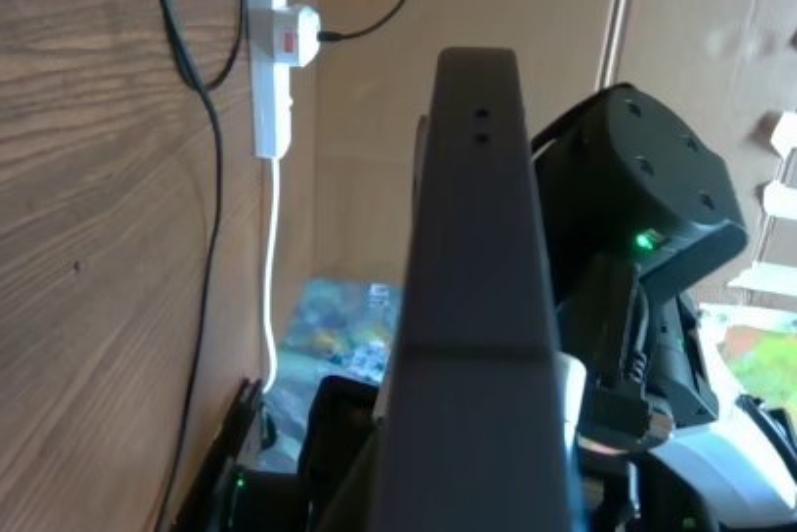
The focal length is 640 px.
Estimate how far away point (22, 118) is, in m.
0.26
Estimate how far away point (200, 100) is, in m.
0.47
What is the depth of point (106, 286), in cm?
35.0
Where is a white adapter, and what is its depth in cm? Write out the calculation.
Location: (286, 26)
Opposite edges: (251, 48), (317, 44)
Apparent span = sqrt((317 - 251)^2 + (48 - 44)^2) = 66 px
Real span ≈ 6.0 cm
Distance = focal length * real span / apparent span = 640 * 6.0 / 66 = 58.2 cm
